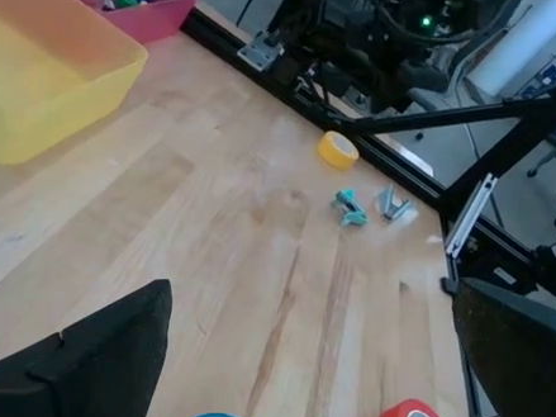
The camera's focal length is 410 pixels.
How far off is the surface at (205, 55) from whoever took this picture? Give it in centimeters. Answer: 64.5
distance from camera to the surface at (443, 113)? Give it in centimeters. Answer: 66.0
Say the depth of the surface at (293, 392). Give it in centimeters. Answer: 31.8
